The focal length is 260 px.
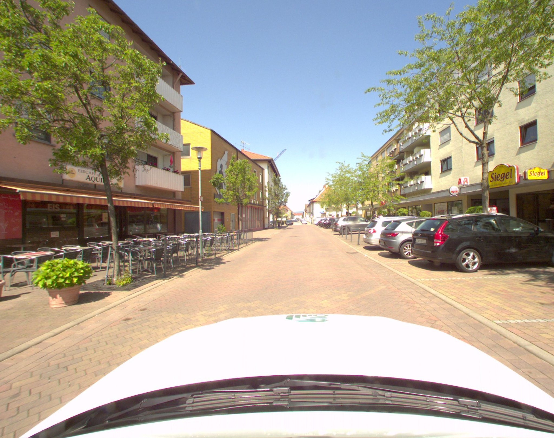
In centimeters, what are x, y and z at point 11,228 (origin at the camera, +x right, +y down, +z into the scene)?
(-905, 31, 1005)

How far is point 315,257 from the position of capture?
10296 millimetres

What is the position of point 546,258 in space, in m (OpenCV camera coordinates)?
(7.17, 1.04, 6.28)

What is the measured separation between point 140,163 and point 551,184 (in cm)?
1881

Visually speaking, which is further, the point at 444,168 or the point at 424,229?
the point at 444,168

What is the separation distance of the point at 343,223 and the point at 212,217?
12117mm

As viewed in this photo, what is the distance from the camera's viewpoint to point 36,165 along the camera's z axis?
10.8m

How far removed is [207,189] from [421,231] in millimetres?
21238

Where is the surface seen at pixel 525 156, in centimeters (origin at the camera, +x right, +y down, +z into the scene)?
(1457, -358, 1387)

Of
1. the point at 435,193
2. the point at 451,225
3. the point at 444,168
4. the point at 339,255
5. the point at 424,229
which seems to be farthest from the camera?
the point at 444,168

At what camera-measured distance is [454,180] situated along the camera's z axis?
21.2 metres

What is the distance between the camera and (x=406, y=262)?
27.1 ft

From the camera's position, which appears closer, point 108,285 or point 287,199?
point 108,285

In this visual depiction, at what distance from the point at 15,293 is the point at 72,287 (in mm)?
2228

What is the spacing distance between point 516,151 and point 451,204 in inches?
348

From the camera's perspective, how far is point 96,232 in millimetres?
15052

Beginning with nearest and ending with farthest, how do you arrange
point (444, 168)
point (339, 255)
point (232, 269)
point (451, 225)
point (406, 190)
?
point (451, 225) < point (232, 269) < point (339, 255) < point (444, 168) < point (406, 190)

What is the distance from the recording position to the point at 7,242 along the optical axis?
32.7ft

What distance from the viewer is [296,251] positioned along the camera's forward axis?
1259 cm

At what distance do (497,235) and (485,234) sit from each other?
36 centimetres

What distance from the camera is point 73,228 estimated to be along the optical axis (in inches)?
478

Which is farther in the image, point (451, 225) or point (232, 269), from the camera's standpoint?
point (232, 269)

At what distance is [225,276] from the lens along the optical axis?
741 centimetres
